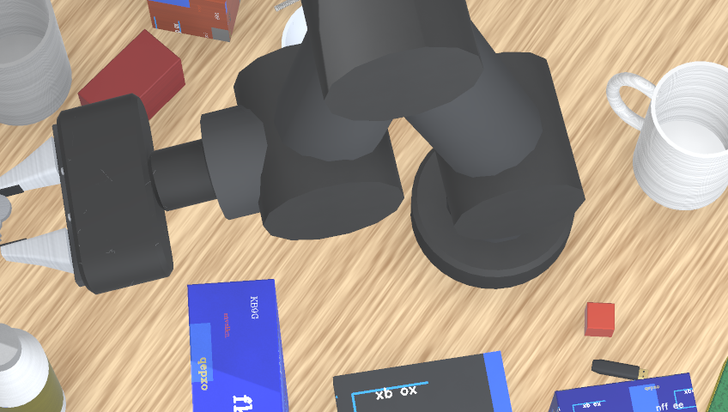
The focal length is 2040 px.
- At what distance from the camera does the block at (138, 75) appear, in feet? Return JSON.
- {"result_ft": 5.0}
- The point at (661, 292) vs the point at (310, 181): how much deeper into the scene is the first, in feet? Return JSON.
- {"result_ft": 0.8}
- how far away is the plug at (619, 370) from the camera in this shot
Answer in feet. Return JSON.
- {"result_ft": 4.9}
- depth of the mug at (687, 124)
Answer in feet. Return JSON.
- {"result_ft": 5.2}
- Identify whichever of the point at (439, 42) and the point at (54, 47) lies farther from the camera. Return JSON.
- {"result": "point at (54, 47)"}
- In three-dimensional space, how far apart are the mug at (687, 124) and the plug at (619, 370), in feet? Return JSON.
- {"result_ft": 0.7}
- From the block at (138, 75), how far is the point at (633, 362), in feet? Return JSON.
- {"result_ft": 1.4}
